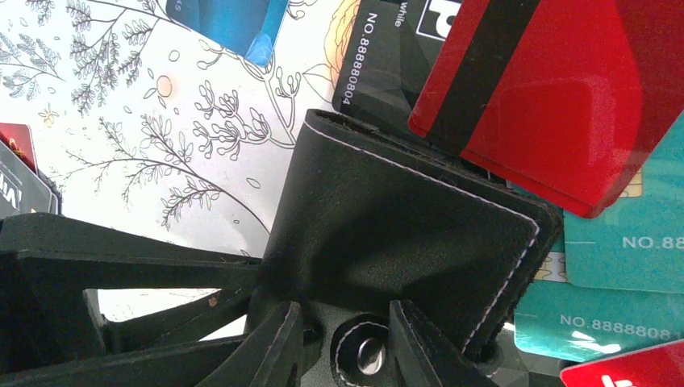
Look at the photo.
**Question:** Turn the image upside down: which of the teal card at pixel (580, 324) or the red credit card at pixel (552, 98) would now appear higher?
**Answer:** the teal card

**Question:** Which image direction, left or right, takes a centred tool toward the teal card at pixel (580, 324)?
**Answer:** right

